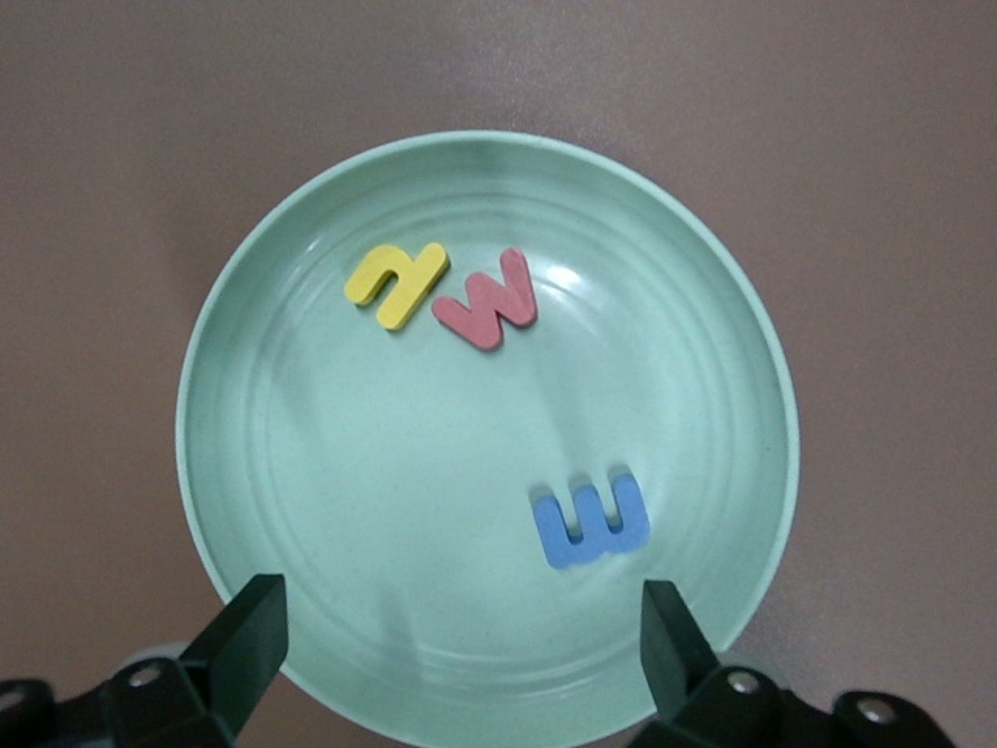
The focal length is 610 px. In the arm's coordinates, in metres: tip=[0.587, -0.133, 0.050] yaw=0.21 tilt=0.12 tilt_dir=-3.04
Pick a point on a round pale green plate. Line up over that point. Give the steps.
Round pale green plate: at (362, 460)
Where the gripper would land: (491, 545)
Offset right in the image ≈ -0.047 m
Offset up in the image ≈ 0.029 m
Image right, in the arm's axes = (cos(yaw), sin(yaw)) = (cos(0.21), sin(0.21)) = (0.978, 0.208)
Image up, in the arm's axes = (-sin(yaw), cos(yaw)) = (-0.208, 0.978)
Move = offset right * image right + offset up * image up = -0.047 * (0.978, 0.208) + 0.029 * (-0.208, 0.978) = (-0.052, 0.019) m
Goal = tip + move = (0.587, -0.133) + (-0.052, 0.019) = (0.535, -0.114) m
Length of the move = sqrt((-0.052)^2 + 0.019^2) = 0.055 m
Lined up before moving (within 0.02 m)? 0.055 >= 0.02, so no
